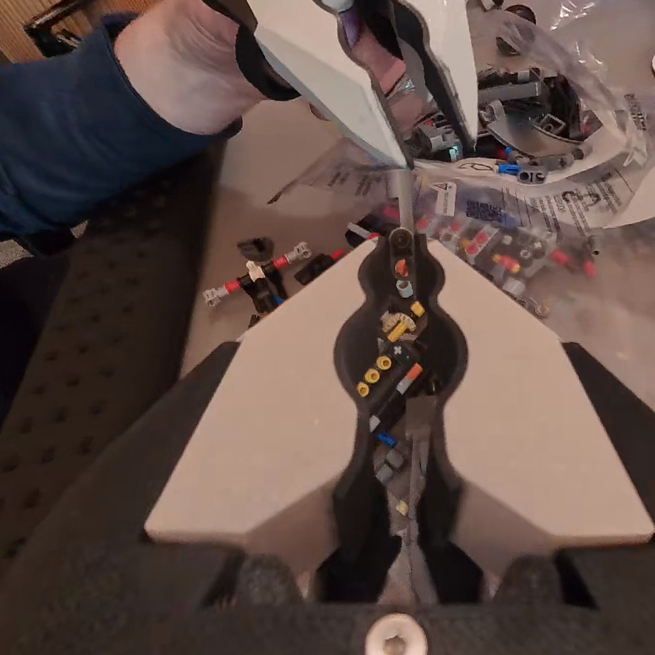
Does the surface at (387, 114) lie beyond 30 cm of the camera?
Nope.

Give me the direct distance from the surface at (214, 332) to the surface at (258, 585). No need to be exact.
About 28 cm.

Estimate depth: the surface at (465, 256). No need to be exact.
About 26 cm.

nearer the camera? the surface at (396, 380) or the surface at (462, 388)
The surface at (462, 388).

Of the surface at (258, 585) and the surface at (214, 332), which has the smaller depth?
The surface at (258, 585).

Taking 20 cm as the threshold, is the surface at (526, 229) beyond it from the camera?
Yep.

